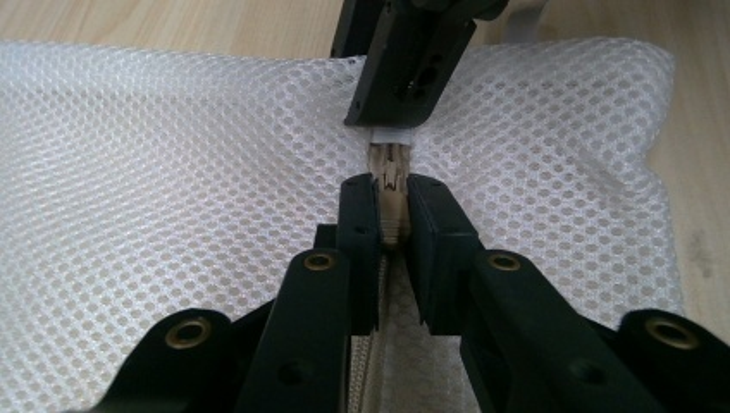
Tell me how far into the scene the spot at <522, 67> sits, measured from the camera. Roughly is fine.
5 in
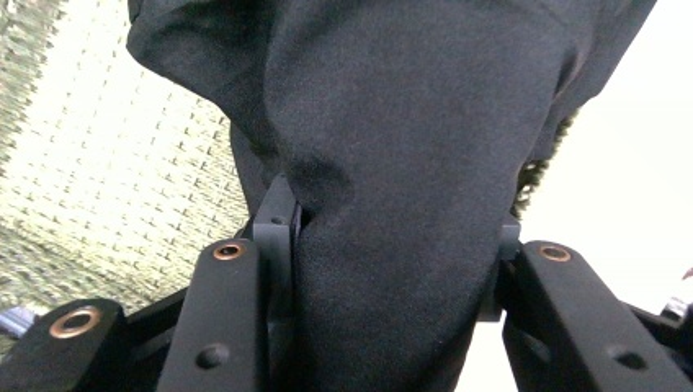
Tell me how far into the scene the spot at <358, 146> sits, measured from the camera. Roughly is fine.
3 in
